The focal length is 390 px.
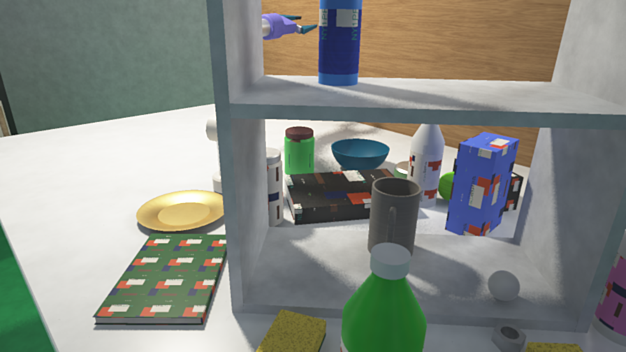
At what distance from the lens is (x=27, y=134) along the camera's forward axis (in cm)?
124.7

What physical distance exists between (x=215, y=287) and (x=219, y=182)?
12.60 inches

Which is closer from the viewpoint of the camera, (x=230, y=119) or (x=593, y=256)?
(x=230, y=119)

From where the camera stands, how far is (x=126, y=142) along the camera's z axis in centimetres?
119.0

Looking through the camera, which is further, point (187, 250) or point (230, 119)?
point (187, 250)

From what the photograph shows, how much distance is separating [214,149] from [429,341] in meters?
0.827

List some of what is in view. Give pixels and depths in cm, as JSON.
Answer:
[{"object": "nut", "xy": [510, 334], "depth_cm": 49.0}, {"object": "bowl", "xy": [360, 150], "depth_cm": 106.4}, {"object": "bottle", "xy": [426, 162], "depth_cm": 77.8}, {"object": "book", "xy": [167, 282], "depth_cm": 56.4}]

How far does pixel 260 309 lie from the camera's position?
0.522 metres

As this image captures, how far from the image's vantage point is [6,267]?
2.139 metres

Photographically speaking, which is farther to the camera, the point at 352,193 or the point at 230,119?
the point at 352,193

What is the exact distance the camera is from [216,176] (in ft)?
2.844

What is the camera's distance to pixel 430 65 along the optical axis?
117.0cm

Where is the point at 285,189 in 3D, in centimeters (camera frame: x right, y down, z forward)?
(-6.1, 3.0, 87.7)

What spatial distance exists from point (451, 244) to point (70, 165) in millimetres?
929

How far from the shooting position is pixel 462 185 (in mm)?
687

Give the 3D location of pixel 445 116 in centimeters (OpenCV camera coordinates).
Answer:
(13.7, -6.2, 40.8)

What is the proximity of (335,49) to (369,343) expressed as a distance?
355 mm

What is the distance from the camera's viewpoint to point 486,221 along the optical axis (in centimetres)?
69.3
